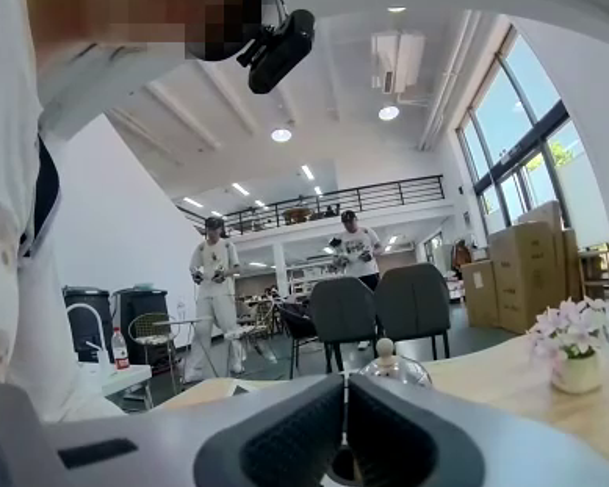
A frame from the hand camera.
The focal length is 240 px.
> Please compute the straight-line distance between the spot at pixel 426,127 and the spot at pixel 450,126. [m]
0.66 metres
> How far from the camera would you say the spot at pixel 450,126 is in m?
5.14 metres
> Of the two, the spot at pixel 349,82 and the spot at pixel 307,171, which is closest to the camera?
The spot at pixel 349,82
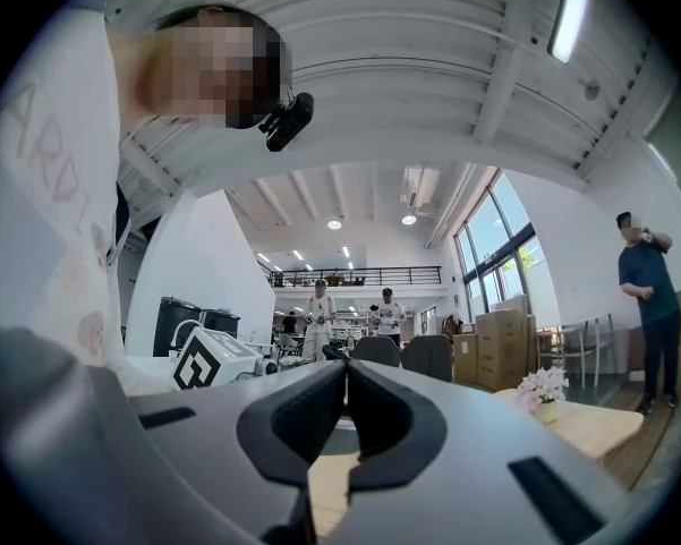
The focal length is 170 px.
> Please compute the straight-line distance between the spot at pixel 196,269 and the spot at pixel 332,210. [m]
5.65 metres
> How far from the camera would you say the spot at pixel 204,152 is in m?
1.54 metres
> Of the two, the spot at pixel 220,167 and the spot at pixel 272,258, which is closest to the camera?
The spot at pixel 220,167
